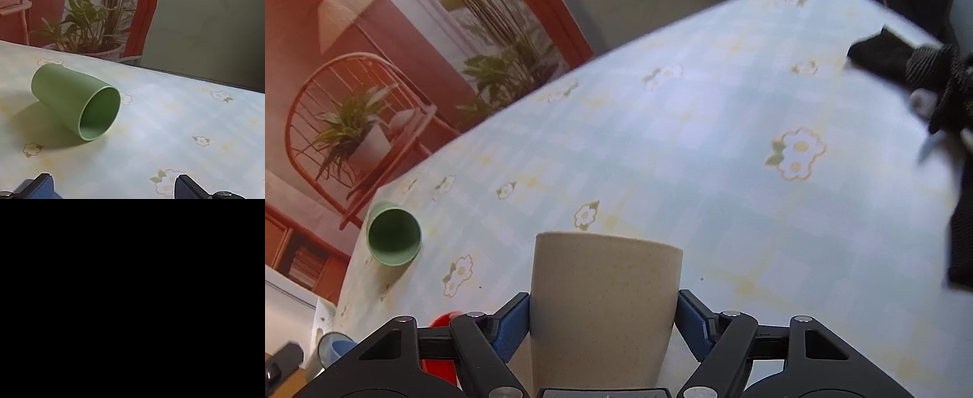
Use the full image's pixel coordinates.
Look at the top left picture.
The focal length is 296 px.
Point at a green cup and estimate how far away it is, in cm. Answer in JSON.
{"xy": [77, 102], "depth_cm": 31.5}
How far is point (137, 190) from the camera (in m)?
0.306
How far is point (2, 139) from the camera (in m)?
0.326
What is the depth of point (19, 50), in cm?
49.8
